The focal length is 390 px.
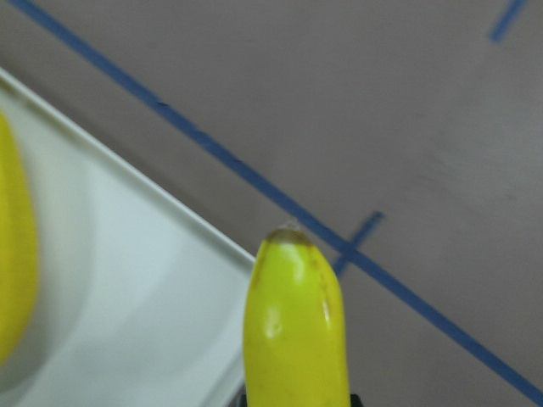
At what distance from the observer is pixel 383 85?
0.283 metres

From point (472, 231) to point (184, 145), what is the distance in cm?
21.7

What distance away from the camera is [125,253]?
0.841ft

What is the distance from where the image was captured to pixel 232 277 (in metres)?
0.266

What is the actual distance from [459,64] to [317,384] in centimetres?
26.5

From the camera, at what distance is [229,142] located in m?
0.269

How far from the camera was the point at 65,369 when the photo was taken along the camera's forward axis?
0.805 feet

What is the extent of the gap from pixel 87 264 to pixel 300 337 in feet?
0.587

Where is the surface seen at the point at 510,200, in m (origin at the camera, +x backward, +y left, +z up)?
(-0.296, -0.179, 0.004)

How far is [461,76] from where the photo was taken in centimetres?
29.1

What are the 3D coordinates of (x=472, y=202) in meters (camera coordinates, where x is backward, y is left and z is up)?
(-0.291, -0.148, 0.003)

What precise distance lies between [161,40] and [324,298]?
0.216 m

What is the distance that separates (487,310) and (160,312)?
235mm

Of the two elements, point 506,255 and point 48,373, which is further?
point 506,255

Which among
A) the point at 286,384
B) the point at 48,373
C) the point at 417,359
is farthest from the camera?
the point at 417,359

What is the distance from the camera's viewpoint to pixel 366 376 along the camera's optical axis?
0.277 m

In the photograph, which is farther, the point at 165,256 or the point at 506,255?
the point at 506,255

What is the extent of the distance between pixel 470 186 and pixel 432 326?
0.350 ft

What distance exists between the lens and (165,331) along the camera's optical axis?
25.7cm

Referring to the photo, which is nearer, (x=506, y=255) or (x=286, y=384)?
(x=286, y=384)

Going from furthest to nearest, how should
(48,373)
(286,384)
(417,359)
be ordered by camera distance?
(417,359)
(48,373)
(286,384)

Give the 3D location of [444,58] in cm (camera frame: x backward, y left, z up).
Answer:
(-29.0, -12.7, 10.9)

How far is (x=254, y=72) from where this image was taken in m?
0.271
